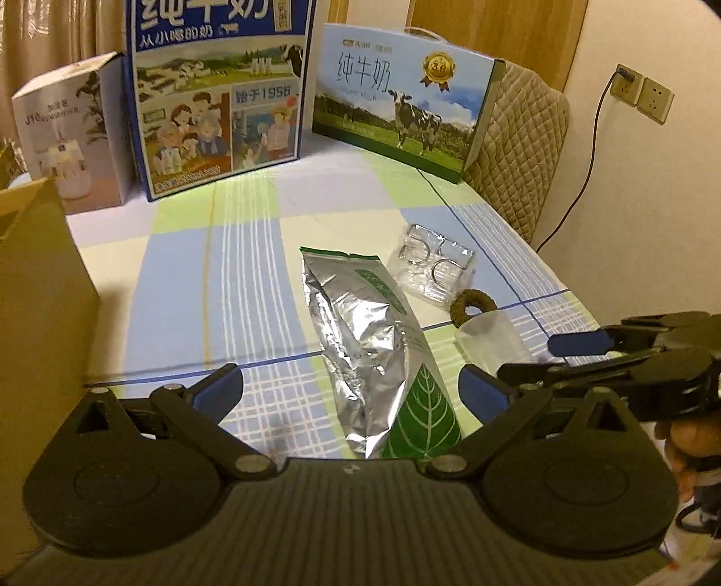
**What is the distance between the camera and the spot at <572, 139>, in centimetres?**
It's about 69.9 cm away.

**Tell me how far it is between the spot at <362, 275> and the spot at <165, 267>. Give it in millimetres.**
My estimate is 188 mm.

